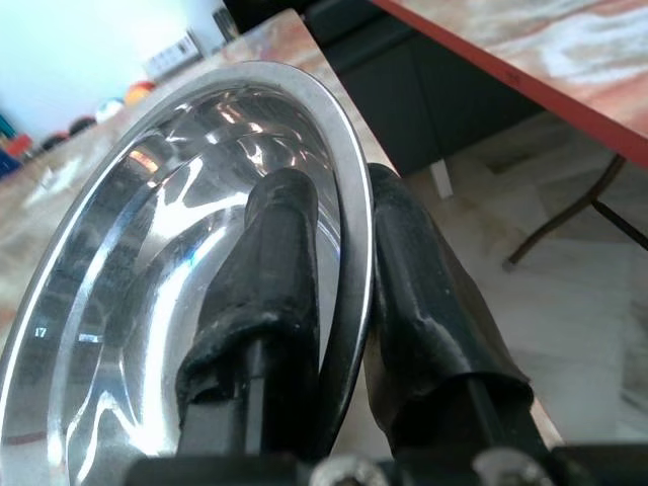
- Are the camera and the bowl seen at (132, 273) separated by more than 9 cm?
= Yes.
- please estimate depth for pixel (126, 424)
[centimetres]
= 14.8
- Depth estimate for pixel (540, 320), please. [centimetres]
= 85.0
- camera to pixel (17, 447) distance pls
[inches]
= 5.4
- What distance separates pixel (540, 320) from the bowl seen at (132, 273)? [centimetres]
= 87.8
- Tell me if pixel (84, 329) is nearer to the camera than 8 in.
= Yes.
